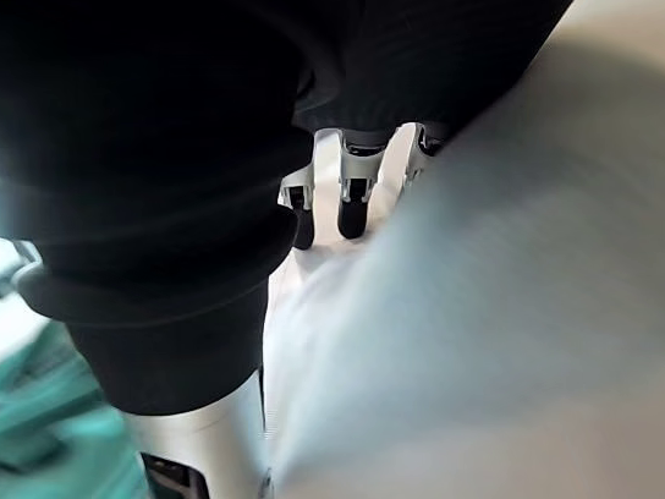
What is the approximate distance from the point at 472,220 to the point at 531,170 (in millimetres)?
20

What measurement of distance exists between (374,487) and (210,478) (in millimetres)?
35

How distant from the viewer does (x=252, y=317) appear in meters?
0.07

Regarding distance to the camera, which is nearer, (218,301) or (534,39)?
(218,301)

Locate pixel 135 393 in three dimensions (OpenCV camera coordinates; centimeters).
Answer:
(-3.4, 2.5, 6.2)

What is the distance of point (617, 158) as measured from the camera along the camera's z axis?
8.8 cm

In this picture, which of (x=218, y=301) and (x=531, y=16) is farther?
(x=531, y=16)

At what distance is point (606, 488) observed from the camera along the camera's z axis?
0.07 metres

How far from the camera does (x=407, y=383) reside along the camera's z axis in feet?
0.30

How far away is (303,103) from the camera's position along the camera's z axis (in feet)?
0.26

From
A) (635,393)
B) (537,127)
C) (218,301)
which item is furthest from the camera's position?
(537,127)

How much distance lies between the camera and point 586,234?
66 millimetres

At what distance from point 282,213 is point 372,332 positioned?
54 mm

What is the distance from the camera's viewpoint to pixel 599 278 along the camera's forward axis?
6.2cm

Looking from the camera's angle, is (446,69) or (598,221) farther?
(446,69)

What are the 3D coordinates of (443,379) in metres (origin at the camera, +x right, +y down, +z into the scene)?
(0.027, 0.032, 0.091)

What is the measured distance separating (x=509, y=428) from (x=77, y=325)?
0.09 metres

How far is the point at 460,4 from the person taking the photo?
0.231 ft

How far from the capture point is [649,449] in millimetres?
76

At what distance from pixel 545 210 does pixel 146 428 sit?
8.3cm

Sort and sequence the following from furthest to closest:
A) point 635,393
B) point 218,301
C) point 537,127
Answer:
point 537,127 → point 635,393 → point 218,301

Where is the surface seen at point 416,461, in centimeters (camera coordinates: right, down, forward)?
(1.8, 4.6, 8.0)

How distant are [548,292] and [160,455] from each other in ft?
0.25
